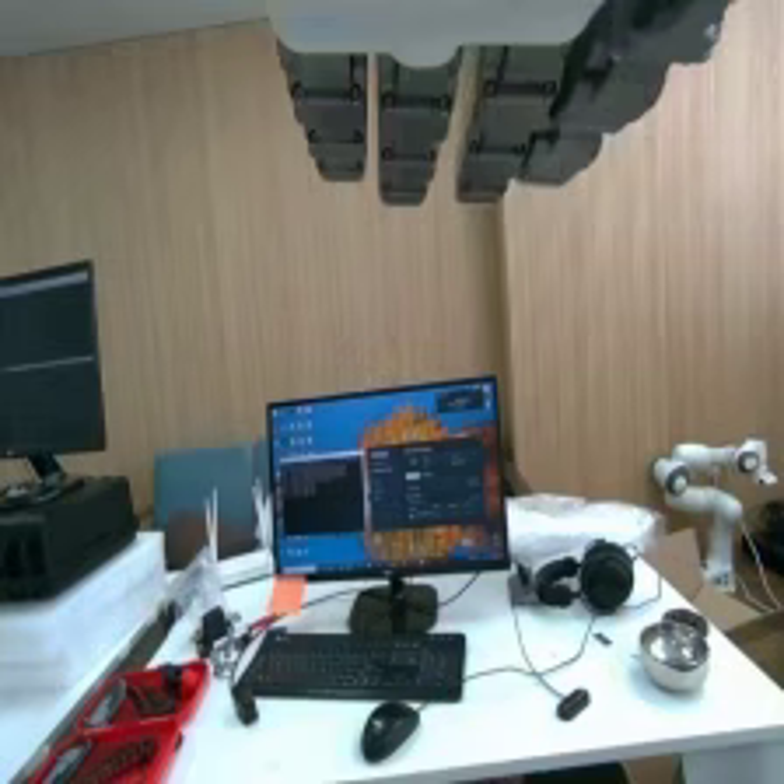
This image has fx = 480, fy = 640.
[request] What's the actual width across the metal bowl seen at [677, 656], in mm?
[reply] roughly 107 millimetres
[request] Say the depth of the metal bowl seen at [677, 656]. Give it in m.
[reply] roughly 0.803 metres
